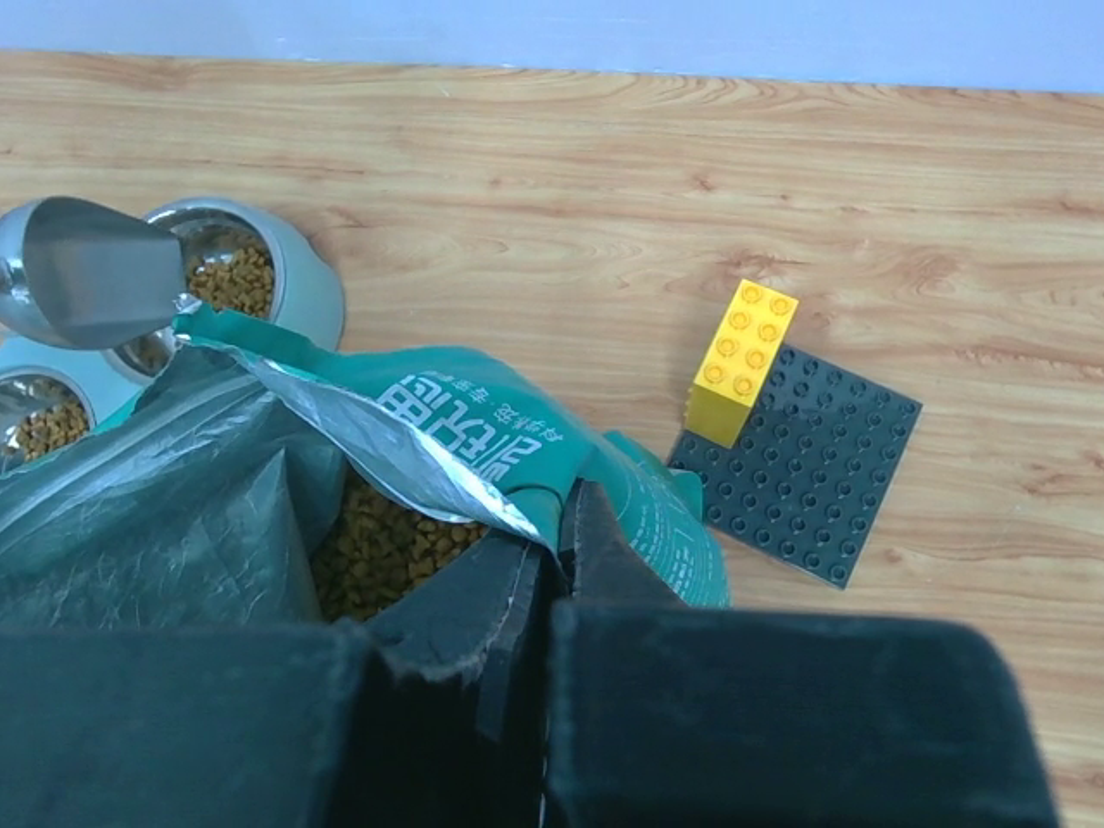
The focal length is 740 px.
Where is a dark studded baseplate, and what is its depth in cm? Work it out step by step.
Pixel: (796, 483)
Edge pixels: (748, 542), (829, 362)
Span in pixels = √((829 - 748)² + (542 - 362)²) = 197 px
Real span ≈ 12.7 cm
Depth = focal length · real span / span in pixels = 740 · 12.7 / 197 = 47.7 cm
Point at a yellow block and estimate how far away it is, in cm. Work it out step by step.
Pixel: (739, 357)
Edge pixels: (708, 349), (766, 375)
Span in pixels = √((766 - 708)² + (375 - 349)²) = 64 px
Real span ≈ 3.2 cm
Depth = focal length · real span / span in pixels = 740 · 3.2 / 64 = 37.0 cm
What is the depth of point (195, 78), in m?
0.587
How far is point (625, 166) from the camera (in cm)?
53.3
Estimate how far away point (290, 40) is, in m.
0.563
